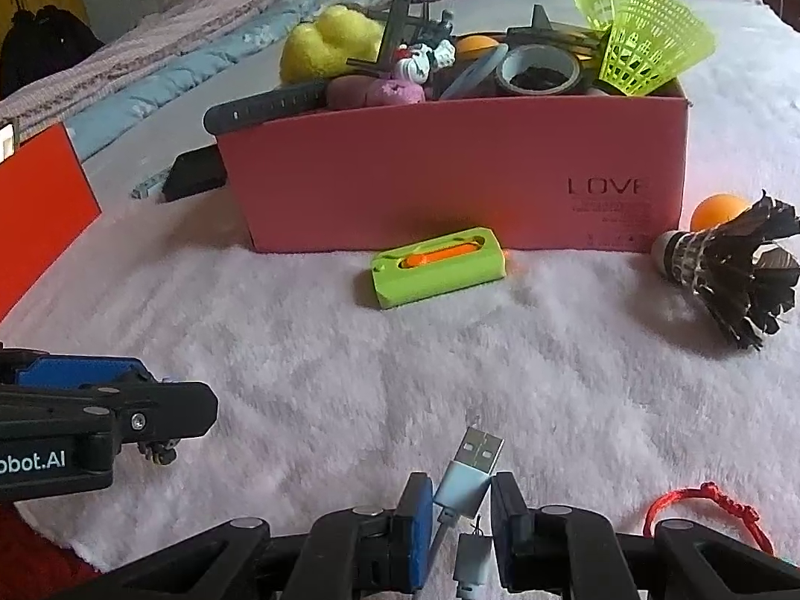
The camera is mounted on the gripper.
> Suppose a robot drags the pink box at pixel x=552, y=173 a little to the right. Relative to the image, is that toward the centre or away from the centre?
away from the centre
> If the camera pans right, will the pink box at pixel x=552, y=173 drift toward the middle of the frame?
yes
